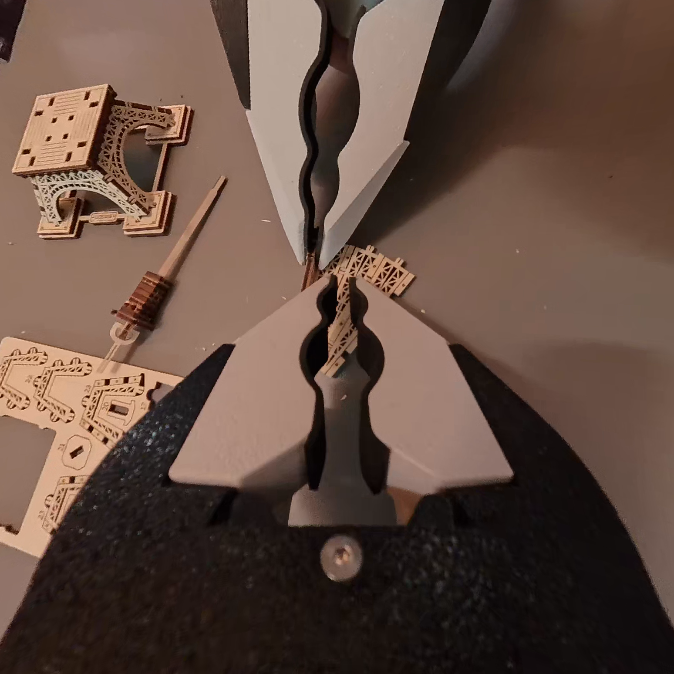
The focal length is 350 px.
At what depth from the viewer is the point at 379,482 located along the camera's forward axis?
0.255 ft

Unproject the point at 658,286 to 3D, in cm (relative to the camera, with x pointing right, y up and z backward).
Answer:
(12.8, 2.1, -13.6)

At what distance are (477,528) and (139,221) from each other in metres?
0.21

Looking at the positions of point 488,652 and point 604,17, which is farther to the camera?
point 604,17

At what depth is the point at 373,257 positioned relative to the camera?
16.2 centimetres

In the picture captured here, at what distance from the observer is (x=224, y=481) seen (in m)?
0.07

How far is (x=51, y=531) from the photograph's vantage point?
168mm

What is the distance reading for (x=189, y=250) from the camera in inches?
7.38

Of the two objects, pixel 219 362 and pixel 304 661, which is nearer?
pixel 304 661

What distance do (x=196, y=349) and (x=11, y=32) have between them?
308 millimetres

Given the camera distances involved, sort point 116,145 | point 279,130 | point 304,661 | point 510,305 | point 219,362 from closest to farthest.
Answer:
point 304,661, point 219,362, point 279,130, point 510,305, point 116,145

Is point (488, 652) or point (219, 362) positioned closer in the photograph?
point (488, 652)

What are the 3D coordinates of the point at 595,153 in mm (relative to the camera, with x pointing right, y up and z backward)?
(117, 84, -151)

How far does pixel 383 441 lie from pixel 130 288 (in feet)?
0.58

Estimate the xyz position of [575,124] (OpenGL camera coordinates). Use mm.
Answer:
(111, 100, -156)

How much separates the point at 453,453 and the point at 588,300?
114 millimetres

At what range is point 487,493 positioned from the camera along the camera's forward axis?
63 millimetres

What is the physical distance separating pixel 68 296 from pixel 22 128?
0.14 meters

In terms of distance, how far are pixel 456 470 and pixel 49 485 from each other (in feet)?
0.64

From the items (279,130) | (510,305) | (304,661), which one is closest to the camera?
(304,661)

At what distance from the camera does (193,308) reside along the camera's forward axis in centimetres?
18.0

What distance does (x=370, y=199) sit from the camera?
0.14 m

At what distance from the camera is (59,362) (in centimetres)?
18.7
